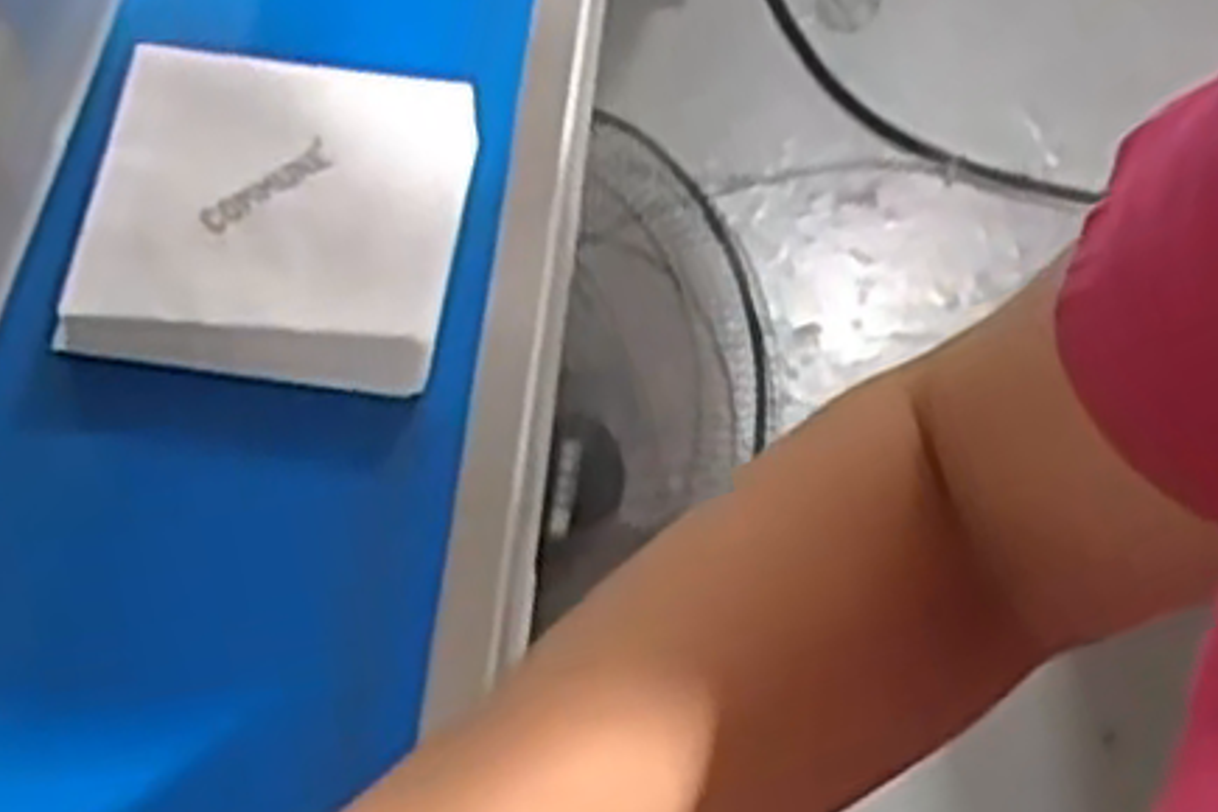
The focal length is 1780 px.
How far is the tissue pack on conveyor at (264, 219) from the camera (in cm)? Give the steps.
Edge pixels: (90, 194), (457, 247)
Real span ≈ 12.3 cm
Span in pixels = √((457 − 90)² + (247 − 194)²) = 371 px
Distance from the camera = focal length × real span / span in pixels = 1780 × 12.3 / 371 = 59.0 cm
